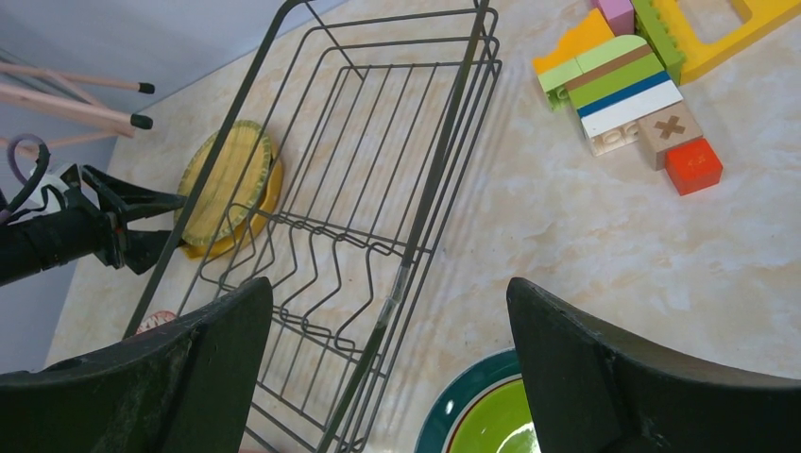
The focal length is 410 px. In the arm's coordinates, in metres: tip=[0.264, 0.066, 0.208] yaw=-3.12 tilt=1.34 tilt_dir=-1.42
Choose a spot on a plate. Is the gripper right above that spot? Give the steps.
Plate: at (479, 417)
Spot straight below the gripper: (526, 354)
Gap right in the picture: about -0.035 m
Gap up in the picture: about -0.042 m
Picture right, in the arm's axes = (cos(yaw), sin(yaw)) = (cos(-3.12), sin(-3.12)) = (-1.000, -0.022)
Picture up, in the arm's axes = (-sin(yaw), cos(yaw)) = (0.022, -1.000)
Move = gap right * picture right + gap up * picture up = -0.035 * (-1.000, -0.022) + (-0.042) * (0.022, -1.000) = (0.034, 0.043) m
New position = tip + move = (0.264, 0.066) + (0.034, 0.043) = (0.298, 0.109) m
Length of the move = sqrt(0.034^2 + 0.043^2) = 0.055 m
Lined up (within 0.02 m)? 0.055 >= 0.02, so no
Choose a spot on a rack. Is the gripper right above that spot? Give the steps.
Rack: at (379, 96)
Spot straight below the gripper: (526, 354)
Gap right in the picture: about -0.130 m
Gap up in the picture: about 0.302 m
Picture right, in the arm's axes = (cos(yaw), sin(yaw)) = (cos(-3.12), sin(-3.12)) = (-1.000, -0.022)
Picture up, in the arm's axes = (-sin(yaw), cos(yaw)) = (0.022, -1.000)
Move = gap right * picture right + gap up * picture up = -0.130 * (-1.000, -0.022) + 0.302 * (0.022, -1.000) = (0.137, -0.299) m
New position = tip + move = (0.264, 0.066) + (0.137, -0.299) = (0.401, -0.233) m
Length of the move = sqrt(0.137^2 + (-0.299)^2) = 0.329 m
Lined up (within 0.02 m)? 0.329 >= 0.02, so no
